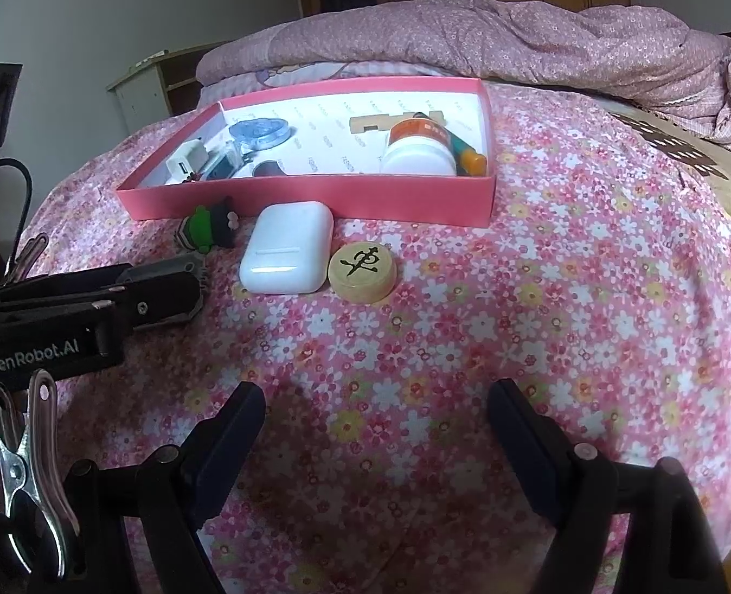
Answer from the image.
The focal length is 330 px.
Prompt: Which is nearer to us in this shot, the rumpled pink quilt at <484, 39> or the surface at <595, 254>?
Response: The surface at <595, 254>.

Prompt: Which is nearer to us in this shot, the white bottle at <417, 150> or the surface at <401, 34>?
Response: The white bottle at <417, 150>.

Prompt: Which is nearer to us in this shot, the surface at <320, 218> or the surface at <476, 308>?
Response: The surface at <476, 308>.

